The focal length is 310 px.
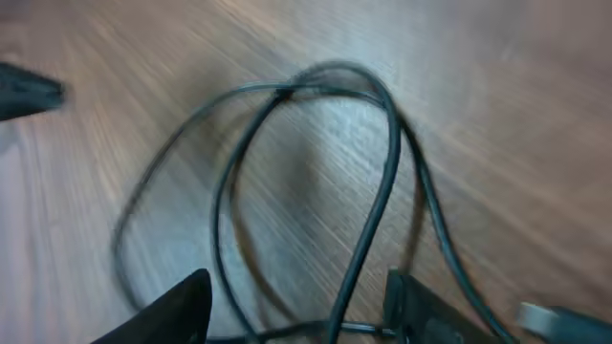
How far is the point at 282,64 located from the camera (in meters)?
0.167

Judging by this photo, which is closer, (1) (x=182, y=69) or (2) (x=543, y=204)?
(2) (x=543, y=204)

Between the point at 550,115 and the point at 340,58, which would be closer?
the point at 550,115

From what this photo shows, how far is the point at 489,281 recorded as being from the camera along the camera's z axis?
0.099 m

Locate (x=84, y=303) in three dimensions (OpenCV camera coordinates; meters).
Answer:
(-0.137, 0.083, 0.193)

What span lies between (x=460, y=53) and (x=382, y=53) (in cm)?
3.2

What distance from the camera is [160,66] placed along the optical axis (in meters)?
0.225

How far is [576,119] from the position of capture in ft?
0.326

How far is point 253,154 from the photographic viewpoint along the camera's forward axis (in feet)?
0.524

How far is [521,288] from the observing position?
94 millimetres

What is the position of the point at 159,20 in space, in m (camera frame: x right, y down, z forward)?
(-0.114, -0.120, 0.244)

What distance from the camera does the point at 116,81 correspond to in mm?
250

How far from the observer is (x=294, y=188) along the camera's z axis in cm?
14.2

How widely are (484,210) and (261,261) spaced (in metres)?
0.092

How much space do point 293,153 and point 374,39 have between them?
6.5 cm

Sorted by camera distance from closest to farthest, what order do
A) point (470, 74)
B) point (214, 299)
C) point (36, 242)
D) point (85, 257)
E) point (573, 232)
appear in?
point (573, 232) → point (470, 74) → point (214, 299) → point (85, 257) → point (36, 242)

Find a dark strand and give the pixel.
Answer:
(367, 228)

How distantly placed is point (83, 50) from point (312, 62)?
10.48 inches
